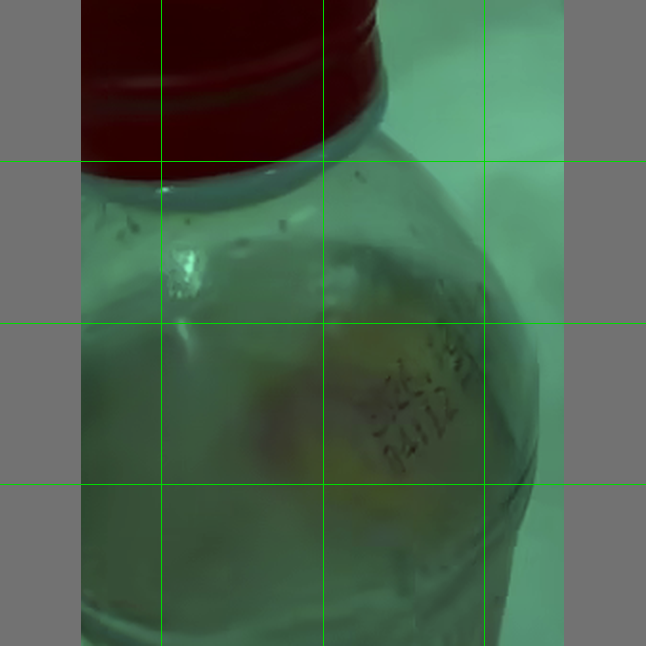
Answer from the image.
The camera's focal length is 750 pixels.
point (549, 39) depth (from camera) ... 45.7 cm
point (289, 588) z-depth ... 7.9 cm
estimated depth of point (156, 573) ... 7.9 cm
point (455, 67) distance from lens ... 43.8 cm
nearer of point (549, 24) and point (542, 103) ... point (542, 103)
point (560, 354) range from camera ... 28.4 cm
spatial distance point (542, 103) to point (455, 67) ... 6.2 cm
